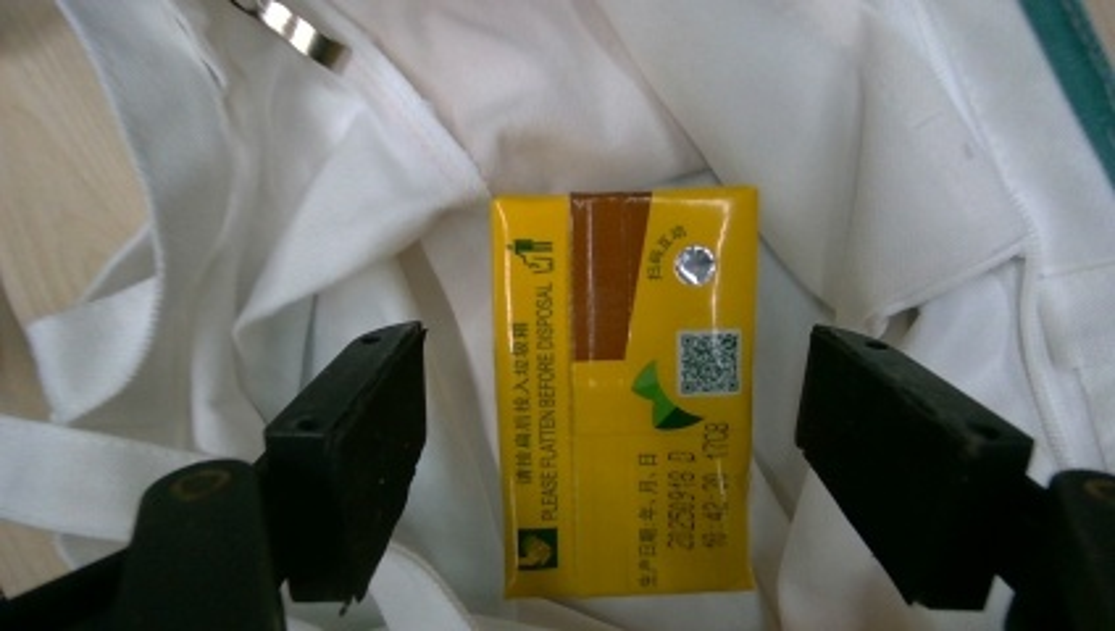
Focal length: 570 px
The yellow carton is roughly 0.038 m across.
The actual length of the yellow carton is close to 0.062 m.
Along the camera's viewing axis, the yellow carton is 0.085 m out.
